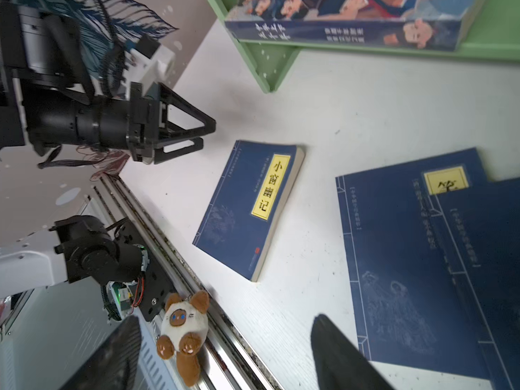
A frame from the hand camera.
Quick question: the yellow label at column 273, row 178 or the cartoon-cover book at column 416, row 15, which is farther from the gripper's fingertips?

the yellow label

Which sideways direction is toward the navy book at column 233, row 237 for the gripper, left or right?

right

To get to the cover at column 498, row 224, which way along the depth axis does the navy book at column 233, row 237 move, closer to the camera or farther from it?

closer

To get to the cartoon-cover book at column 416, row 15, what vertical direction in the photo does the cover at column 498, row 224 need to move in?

up

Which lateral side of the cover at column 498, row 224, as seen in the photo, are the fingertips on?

left

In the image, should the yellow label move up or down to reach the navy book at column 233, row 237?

down

